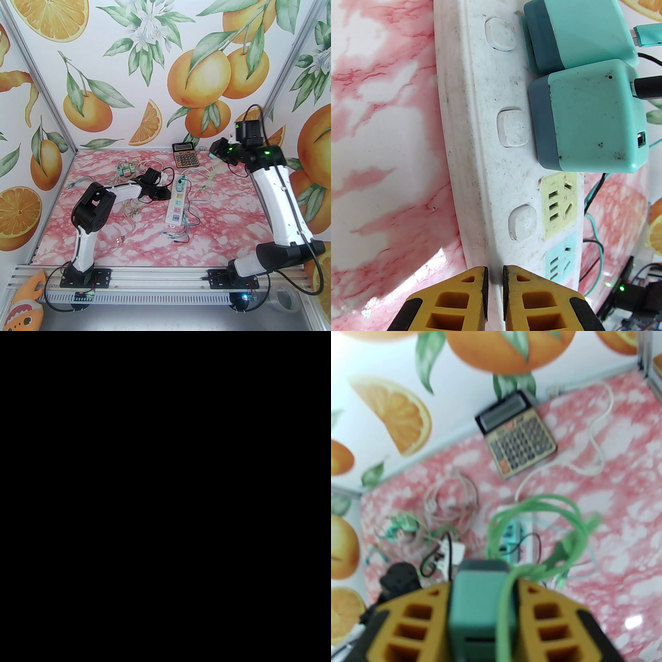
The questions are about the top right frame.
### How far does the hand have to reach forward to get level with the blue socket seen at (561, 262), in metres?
About 0.017m.

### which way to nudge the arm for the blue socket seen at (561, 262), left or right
Right.

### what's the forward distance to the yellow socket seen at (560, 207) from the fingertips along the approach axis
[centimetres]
About 2.7cm.

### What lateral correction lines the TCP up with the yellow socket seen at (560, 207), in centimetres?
4.2cm to the right.

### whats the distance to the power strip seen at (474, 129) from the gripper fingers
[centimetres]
About 6.0cm.

